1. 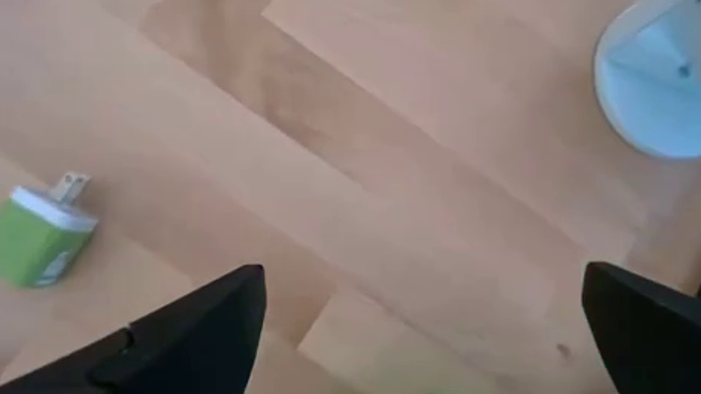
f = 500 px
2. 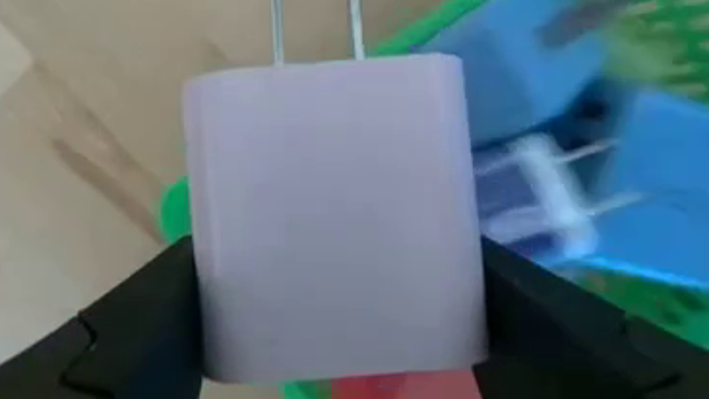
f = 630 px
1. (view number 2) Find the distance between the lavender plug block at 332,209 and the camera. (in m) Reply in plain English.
The z-distance from the camera to the lavender plug block at 332,209 is 0.087 m.
